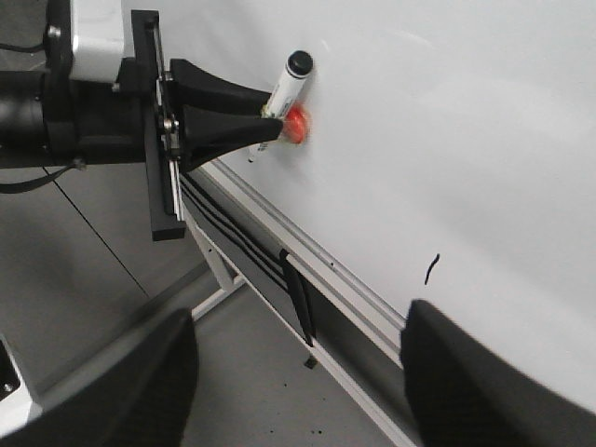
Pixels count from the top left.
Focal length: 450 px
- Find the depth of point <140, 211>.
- About 113.3 cm.
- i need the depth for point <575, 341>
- About 24.2 cm.
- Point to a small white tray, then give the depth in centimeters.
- Not visible.
